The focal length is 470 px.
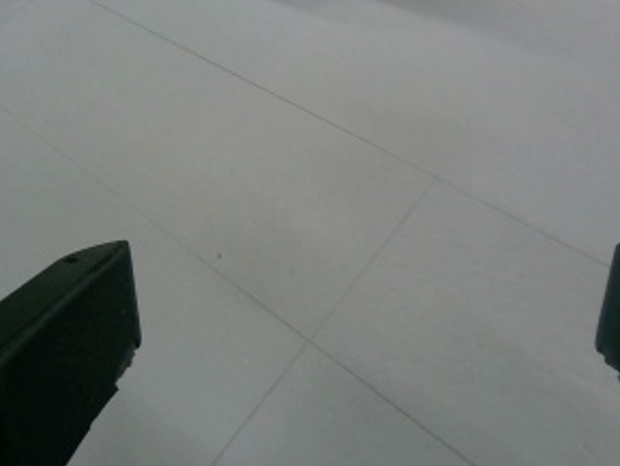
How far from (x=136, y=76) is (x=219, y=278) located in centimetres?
14.3

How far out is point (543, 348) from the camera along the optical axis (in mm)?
168

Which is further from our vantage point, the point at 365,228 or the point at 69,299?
the point at 365,228

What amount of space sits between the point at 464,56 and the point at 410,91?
36 millimetres

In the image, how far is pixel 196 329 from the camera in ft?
0.63

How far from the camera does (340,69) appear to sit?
0.25 metres

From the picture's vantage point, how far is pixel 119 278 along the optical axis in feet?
0.28

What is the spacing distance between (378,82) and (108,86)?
0.15 metres

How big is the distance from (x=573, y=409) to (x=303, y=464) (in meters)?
0.10

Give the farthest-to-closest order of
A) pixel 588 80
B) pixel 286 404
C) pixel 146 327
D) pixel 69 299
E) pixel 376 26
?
pixel 376 26 → pixel 588 80 → pixel 146 327 → pixel 286 404 → pixel 69 299

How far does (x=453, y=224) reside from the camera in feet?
0.64

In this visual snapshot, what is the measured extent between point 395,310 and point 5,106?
0.25 meters

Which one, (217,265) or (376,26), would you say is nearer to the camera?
(217,265)

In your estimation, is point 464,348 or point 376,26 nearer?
point 464,348

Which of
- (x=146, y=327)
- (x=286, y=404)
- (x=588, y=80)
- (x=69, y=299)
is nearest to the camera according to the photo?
(x=69, y=299)

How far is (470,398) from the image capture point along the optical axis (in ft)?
0.54

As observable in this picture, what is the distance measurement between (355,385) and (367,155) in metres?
0.10

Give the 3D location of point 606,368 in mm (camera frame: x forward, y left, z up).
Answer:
(162, -106, -48)

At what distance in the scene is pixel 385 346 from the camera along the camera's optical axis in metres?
0.18

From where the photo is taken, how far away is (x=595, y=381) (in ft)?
0.53

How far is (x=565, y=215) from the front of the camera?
0.19 metres

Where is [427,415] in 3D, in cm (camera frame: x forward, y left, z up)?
(16.3, -4.2, -6.5)

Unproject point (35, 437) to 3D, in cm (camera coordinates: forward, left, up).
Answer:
(6.3, 3.7, -2.7)
